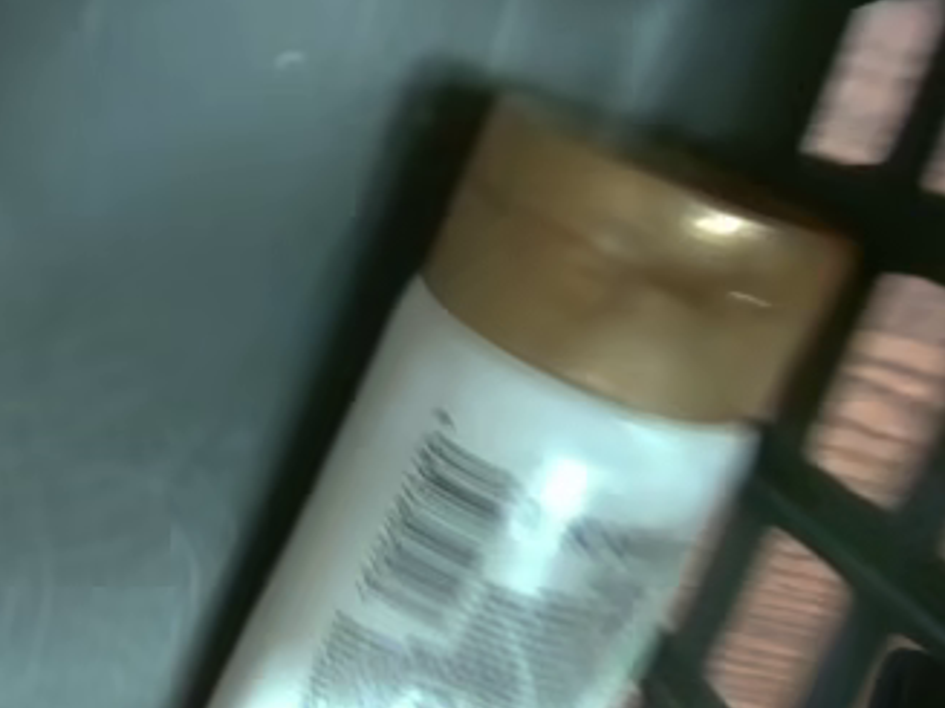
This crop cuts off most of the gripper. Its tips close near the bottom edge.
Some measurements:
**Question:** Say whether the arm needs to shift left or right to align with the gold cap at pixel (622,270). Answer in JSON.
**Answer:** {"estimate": "right"}

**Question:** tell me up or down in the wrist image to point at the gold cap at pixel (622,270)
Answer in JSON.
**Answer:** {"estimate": "up"}

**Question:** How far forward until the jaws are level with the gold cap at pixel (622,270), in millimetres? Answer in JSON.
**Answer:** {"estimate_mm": 41}

